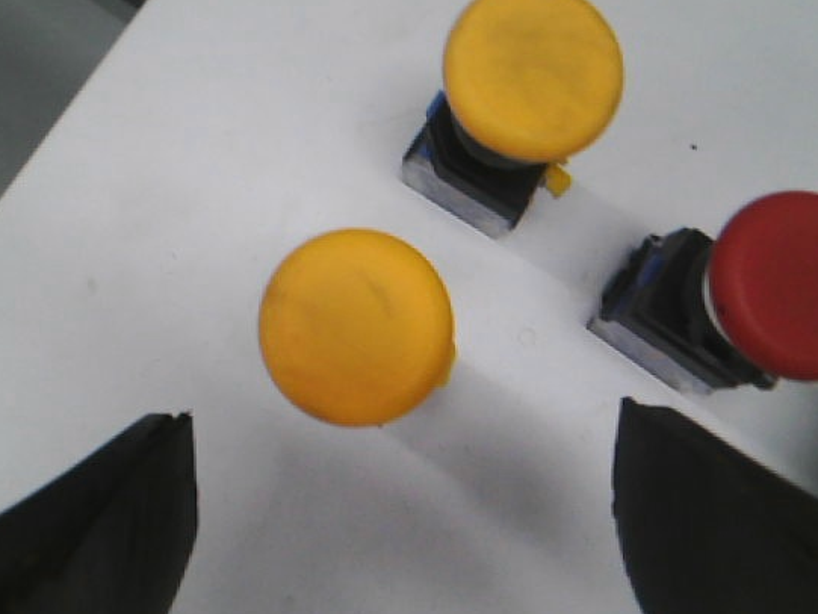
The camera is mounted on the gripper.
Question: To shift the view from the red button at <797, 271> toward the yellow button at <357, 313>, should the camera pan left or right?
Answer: Left

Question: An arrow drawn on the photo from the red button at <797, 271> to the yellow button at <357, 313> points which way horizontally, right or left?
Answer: Left

